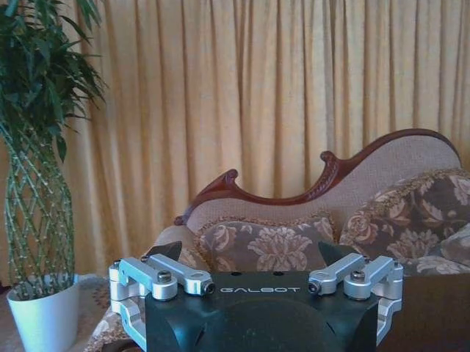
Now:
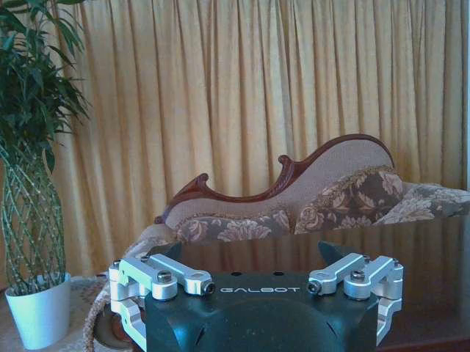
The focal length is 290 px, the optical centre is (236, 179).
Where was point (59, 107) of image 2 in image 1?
[74, 89]
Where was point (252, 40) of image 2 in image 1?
[293, 17]
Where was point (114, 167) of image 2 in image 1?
[132, 158]
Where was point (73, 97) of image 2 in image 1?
[88, 78]
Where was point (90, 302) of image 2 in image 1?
[102, 304]
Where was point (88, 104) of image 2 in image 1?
[107, 87]
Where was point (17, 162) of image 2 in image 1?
[23, 149]
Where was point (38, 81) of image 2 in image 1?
[45, 54]
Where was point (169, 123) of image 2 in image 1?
[194, 111]
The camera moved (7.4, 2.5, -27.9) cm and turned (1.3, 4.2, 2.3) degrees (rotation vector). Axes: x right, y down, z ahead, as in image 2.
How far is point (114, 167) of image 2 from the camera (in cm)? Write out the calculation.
Same point in image 1: (132, 158)
Lens distortion: small
With the camera's turn undone = (132, 158) rotated by (-1.3, -4.2, -2.3) degrees = (107, 169)
Disparity in x = 107 - 114 = -7 px, too small to triangulate
Depth by eye ≈ 236.2 cm
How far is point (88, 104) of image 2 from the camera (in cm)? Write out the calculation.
Same point in image 1: (107, 87)
Lens distortion: small
With the camera's turn undone = (107, 87) rotated by (-1.3, -4.2, -2.3) degrees = (78, 97)
Disparity in x = 78 - 88 = -10 px
Pixels from centre = 78 - 236 = -158 px
Depth = (focal length * move right - pixels from centre * move ahead) / disparity = (290 * 7.4 - (-158) * (-27.9)) / (-10) = (2146 - 4408.2) / (-10) = -2262.2 / (-10) = 226.2 cm
